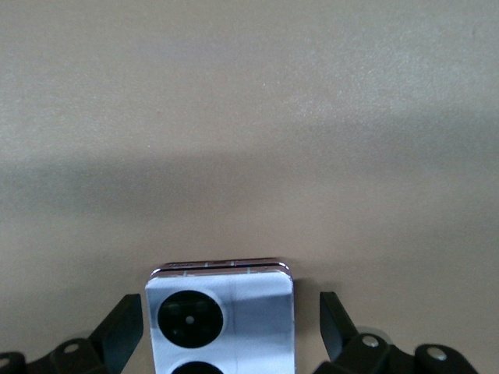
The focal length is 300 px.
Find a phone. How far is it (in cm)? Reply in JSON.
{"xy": [222, 315], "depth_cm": 14.5}
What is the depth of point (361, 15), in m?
0.137
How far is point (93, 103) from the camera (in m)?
0.144
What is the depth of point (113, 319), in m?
0.123
